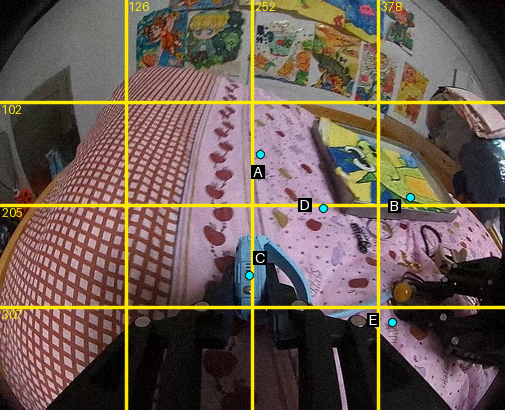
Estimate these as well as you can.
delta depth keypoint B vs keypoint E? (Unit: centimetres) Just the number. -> 19.4
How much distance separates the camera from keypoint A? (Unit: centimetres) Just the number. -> 25.1
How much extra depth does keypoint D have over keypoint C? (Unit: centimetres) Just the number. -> 12.1
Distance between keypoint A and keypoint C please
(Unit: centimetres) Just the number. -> 19.0
